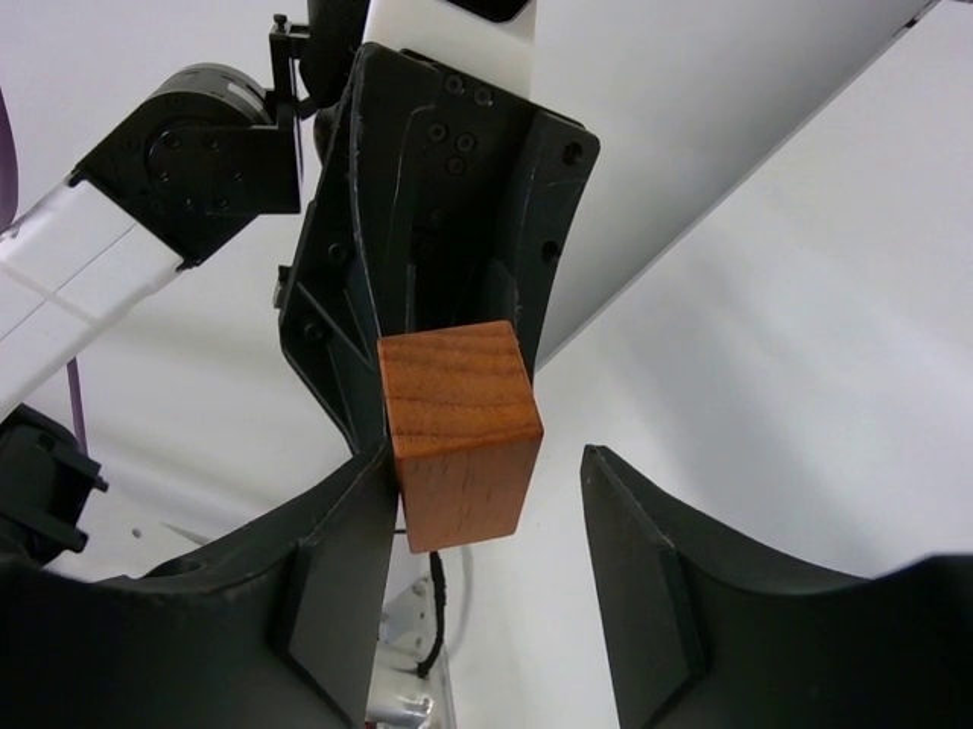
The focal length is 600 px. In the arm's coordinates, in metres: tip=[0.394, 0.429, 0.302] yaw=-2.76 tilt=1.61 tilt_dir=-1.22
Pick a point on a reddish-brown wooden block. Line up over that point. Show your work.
Reddish-brown wooden block: pixel (464, 421)
Where the gripper would land: (897, 705)
Gap right in the image ≈ 0.018 m (measured parallel to the ground, though from here the point appears left of the landing spot)
Gap up in the image ≈ -0.012 m (measured parallel to the ground, though from here the point appears above the landing spot)
Image right, in the arm's axes = (cos(yaw), sin(yaw)) = (cos(-2.76), sin(-2.76)) = (-0.928, -0.372)
Image up, in the arm's axes = (-sin(yaw), cos(yaw)) = (0.372, -0.928)
Move = gap right × image right + gap up × image up = 0.018 × (-0.928, -0.372) + (-0.012) × (0.372, -0.928) = (-0.021, 0.004) m
Goal = tip + move = (0.394, 0.429) + (-0.021, 0.004) = (0.373, 0.433) m
Distance to move = √((-0.021)² + 0.004²) = 0.021 m
Lined up before moving (within 0.02 m)? 0.021 ≥ 0.02, so no
